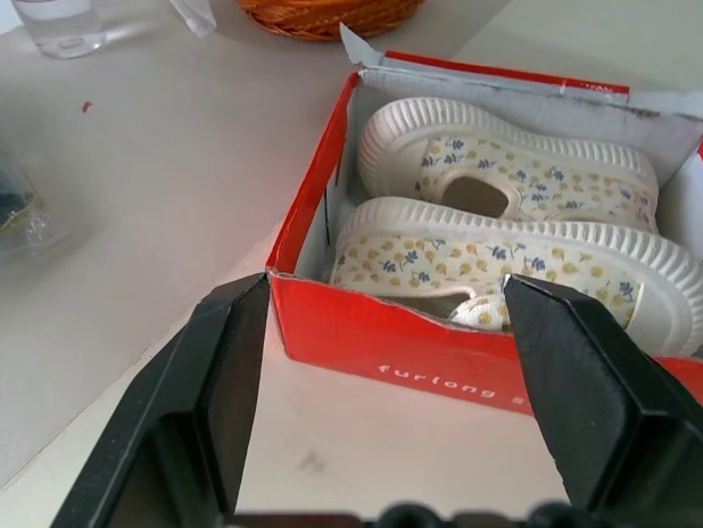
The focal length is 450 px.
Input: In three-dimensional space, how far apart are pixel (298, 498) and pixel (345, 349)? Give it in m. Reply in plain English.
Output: Around 0.061 meters.
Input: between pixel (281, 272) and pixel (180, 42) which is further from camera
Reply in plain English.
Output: Pixel (180, 42) sits farther back.
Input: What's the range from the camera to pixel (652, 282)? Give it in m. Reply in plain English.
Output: Around 0.165 meters.
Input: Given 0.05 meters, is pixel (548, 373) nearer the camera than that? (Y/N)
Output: N.
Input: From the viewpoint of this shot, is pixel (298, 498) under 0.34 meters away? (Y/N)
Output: Y.
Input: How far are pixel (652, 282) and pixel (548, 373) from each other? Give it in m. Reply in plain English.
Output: About 0.114 meters.
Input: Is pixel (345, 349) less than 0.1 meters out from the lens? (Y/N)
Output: N.
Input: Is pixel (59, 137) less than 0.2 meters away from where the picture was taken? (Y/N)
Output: N.
